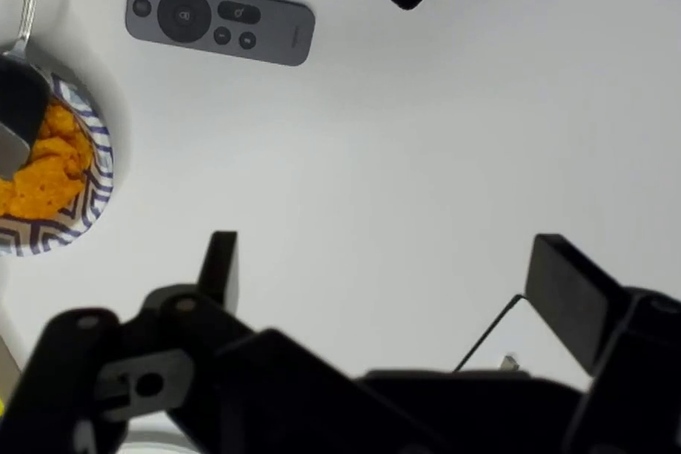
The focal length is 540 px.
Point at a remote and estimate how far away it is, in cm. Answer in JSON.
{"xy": [275, 47], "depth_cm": 42.3}
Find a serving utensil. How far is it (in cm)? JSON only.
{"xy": [15, 98], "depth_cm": 36.8}
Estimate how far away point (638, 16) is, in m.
0.474
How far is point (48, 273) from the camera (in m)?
0.475
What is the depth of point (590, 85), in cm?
49.4
